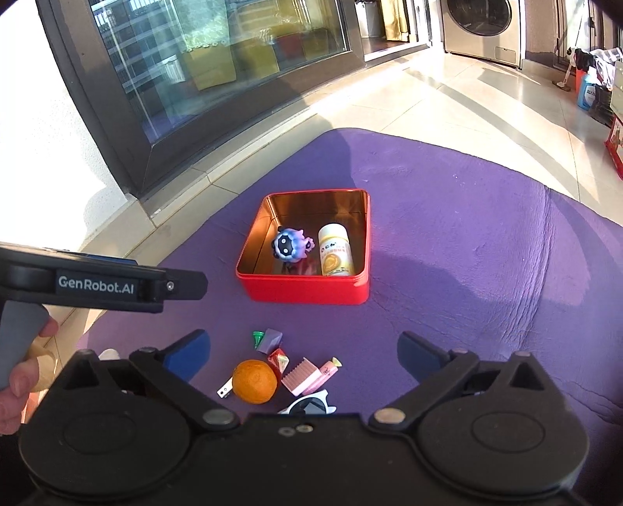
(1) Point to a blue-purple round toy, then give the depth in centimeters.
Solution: (290, 244), 41.1 cm
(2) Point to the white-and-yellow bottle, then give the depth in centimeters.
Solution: (335, 255), 37.7 cm
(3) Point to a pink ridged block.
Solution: (301, 375)
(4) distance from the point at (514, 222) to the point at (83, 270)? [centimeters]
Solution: about 56.0 cm
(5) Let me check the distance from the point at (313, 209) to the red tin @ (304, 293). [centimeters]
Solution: about 17.4 cm
